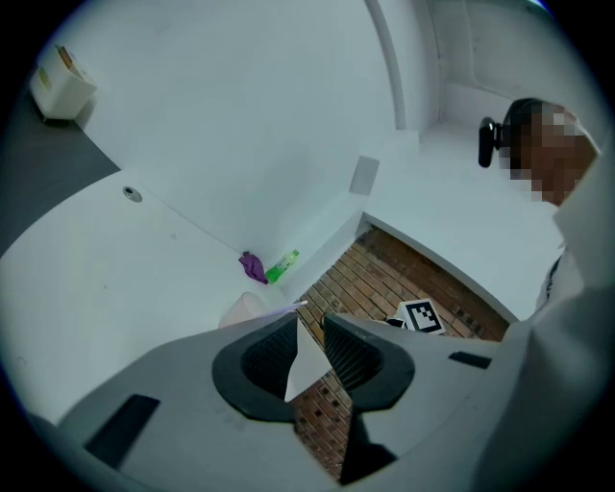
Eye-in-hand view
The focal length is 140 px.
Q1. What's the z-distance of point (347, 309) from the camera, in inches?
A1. 28 in

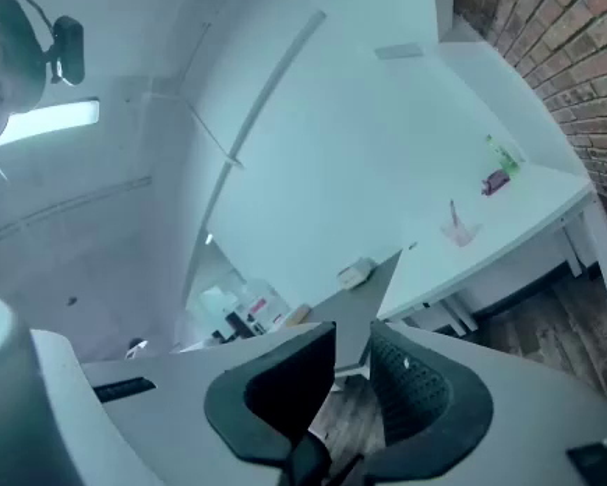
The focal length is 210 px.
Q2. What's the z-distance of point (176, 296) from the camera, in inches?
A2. 149 in

